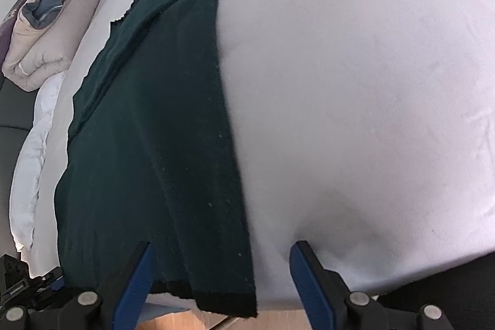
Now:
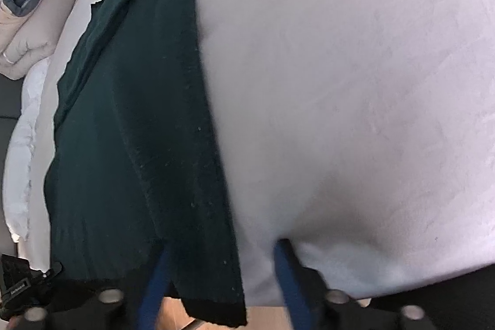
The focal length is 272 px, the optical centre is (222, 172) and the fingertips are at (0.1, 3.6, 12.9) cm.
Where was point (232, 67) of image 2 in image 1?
[249, 84]
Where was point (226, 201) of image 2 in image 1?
[242, 200]
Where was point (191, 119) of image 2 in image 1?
[212, 128]
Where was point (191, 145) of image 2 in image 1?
[212, 150]
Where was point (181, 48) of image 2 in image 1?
[205, 64]
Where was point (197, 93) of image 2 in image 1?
[218, 105]
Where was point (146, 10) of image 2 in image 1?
[168, 30]
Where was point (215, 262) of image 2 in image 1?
[230, 256]
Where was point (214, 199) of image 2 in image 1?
[232, 198]
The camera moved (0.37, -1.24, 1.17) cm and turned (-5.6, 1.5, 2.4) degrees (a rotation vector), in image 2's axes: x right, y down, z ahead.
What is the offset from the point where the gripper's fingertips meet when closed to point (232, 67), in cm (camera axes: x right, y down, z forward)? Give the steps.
Same point in image 1: (249, 84)
Lens distortion: small
With the camera's turn undone = (249, 84) rotated by (5.6, -1.5, -2.4) degrees = (238, 53)
Disparity in y = 53 - 67 = -14 px
Pixels from centre = 53 - 172 = -119 px
Depth = (focal length * move down - pixels from centre * move ahead) / disparity = (272 * (-1.24) - (-119) * 1.17) / (-14) = (-337.28 - (-139.23)) / (-14) = -198.05 / (-14) = 14.1 cm
Right of the camera ~ 0.6 cm
Down from the camera ~ -5.7 cm
Offset = (right, down, depth) - fingertips = (0.6, -5.7, 14.1) - (0.1, 3.6, 12.9) = (0.5, -9.3, 1.2) cm
If I closed now, would that point be between the fingertips? no
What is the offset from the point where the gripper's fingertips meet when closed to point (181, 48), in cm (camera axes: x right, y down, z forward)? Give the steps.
Same point in image 1: (205, 64)
Lens distortion: too large to triangulate
Depth by eye ~ 17.6 cm
Right of the camera ~ -2.9 cm
Down from the camera ~ -8.7 cm
Offset = (right, down, depth) - fingertips = (-2.9, -8.7, 17.6) - (0.1, 3.6, 12.9) = (-3.0, -12.3, 4.7) cm
If I closed now, would that point be between the fingertips? no
